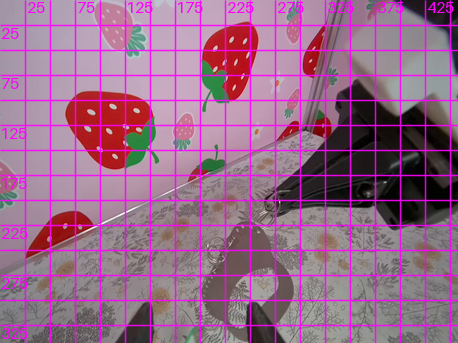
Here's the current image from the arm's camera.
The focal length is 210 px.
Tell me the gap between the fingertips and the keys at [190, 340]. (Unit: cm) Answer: 28.9
